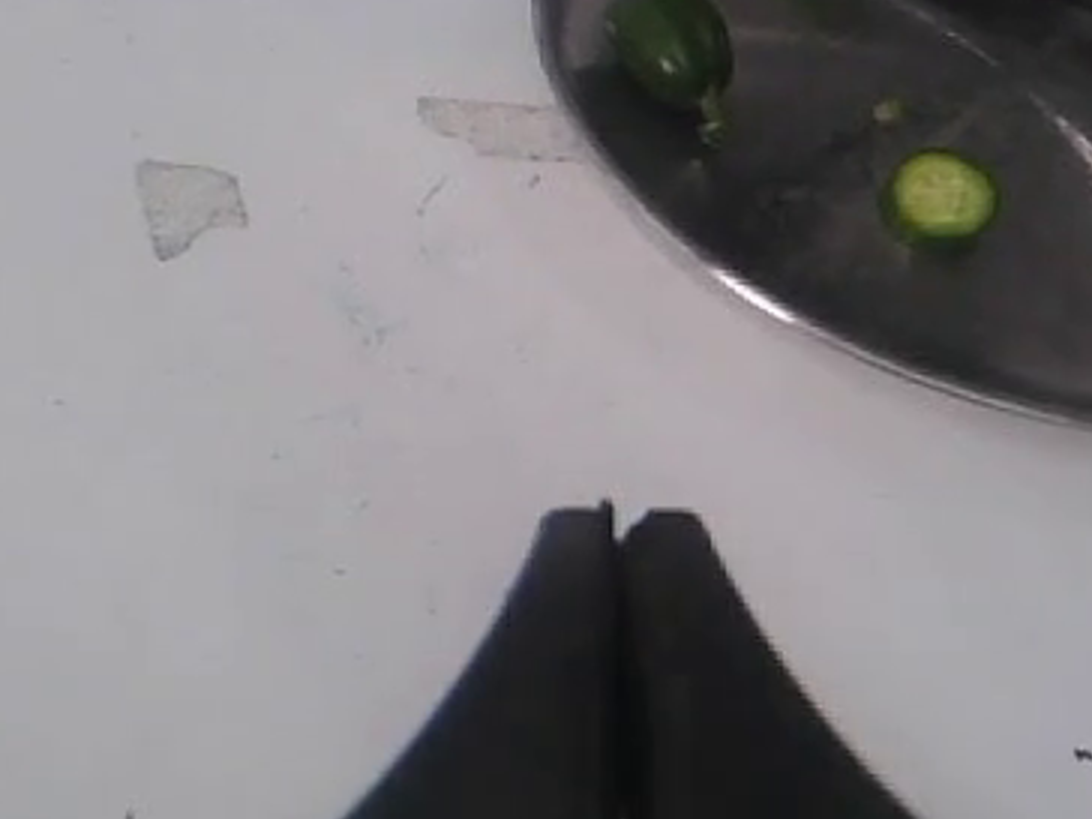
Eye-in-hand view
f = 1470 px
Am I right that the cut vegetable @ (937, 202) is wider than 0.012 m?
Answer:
yes
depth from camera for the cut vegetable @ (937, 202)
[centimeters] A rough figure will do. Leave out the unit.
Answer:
33
